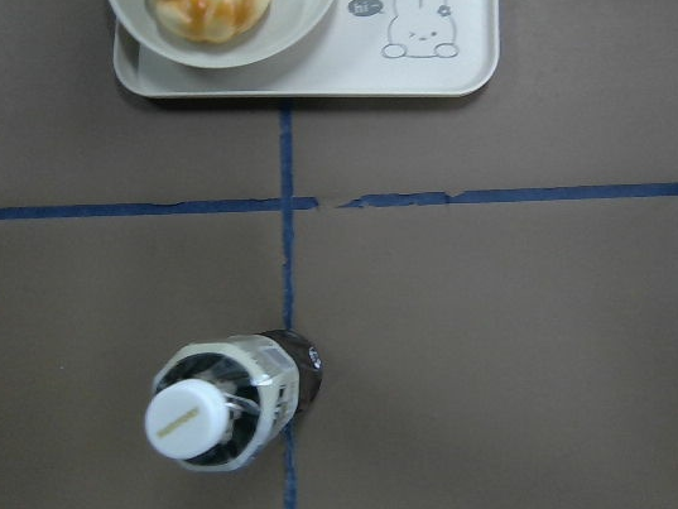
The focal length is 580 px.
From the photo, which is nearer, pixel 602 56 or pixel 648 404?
pixel 648 404

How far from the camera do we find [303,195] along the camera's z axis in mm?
462

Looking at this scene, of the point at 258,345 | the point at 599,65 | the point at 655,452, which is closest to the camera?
the point at 258,345

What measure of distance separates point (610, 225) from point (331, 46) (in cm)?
25.9

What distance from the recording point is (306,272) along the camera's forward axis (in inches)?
17.95

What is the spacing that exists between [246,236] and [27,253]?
0.18 meters

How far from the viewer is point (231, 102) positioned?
0.48 metres

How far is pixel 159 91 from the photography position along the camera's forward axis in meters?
0.48

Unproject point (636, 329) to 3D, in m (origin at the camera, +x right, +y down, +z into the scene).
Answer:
(0.220, 0.055, 0.428)

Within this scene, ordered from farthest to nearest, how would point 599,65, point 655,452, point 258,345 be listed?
1. point 599,65
2. point 655,452
3. point 258,345

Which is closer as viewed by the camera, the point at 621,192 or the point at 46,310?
the point at 621,192

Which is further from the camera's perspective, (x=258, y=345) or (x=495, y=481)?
(x=495, y=481)

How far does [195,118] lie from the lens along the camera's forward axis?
1.566 feet

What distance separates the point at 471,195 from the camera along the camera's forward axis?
1.475 feet

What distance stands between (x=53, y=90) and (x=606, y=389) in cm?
50.0

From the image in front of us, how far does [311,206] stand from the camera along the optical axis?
0.46m

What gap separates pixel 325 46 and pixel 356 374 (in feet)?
0.86

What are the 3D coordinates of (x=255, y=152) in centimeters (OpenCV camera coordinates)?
(-6.7, -8.2, 47.0)

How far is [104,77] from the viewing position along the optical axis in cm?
48.9

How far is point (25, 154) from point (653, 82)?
0.51 m

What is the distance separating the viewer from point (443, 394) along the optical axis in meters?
0.44

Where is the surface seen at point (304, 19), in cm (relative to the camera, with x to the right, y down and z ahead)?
(-2.7, -18.9, 46.6)

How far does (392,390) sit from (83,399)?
24.1 centimetres
